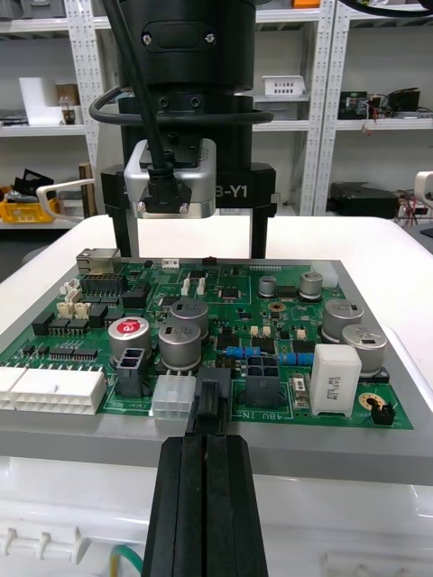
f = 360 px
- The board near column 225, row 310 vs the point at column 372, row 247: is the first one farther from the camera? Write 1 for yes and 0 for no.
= 0
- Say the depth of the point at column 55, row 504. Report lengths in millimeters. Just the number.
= 151
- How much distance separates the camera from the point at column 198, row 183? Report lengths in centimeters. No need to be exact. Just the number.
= 15
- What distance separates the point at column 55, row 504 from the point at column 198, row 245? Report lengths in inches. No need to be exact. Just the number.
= 23
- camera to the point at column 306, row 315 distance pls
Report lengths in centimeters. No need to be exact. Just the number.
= 20
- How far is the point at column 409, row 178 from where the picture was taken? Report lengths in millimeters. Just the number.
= 2723
